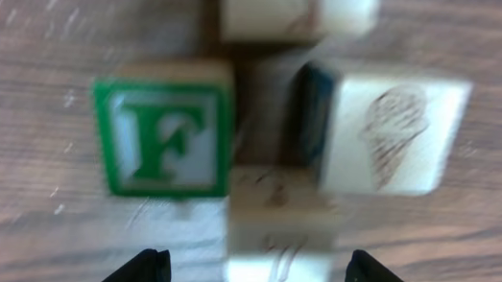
In a mirrored copy of the camera image, which side of the green-faced cube at (164, 112) would the cream cube at (386, 108) appear on: right or left?
Left
Suppose this photo were printed on window glass so it reads correctly from indoors. Seen from outdoors, is the green-faced cube at (164, 112) to the right or left of the cream cube at (386, 108)?
Right
